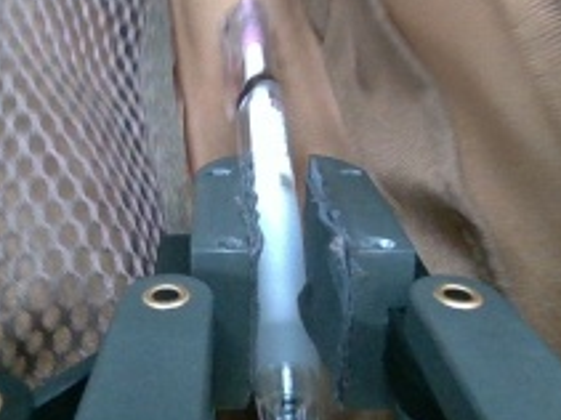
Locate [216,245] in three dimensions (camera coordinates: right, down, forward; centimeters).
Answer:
(-0.9, 0.5, 7.9)

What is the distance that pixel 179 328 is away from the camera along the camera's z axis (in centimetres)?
6.6

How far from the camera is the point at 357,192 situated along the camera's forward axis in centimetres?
9.3

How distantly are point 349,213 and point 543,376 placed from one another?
0.034m

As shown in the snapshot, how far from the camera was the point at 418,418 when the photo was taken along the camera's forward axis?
0.241ft

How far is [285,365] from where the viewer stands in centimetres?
9.2

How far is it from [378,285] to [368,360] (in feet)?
0.036

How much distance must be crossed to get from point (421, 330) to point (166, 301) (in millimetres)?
31

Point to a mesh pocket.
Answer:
[27,118]

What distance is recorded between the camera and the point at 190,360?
0.061 m

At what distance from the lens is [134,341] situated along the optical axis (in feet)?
0.209

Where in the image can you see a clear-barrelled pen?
[269,211]

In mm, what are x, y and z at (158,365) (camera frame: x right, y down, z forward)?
(-13, 16, 60)

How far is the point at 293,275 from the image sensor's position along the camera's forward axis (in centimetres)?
9.8

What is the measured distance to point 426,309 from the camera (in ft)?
0.236

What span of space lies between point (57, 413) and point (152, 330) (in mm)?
14
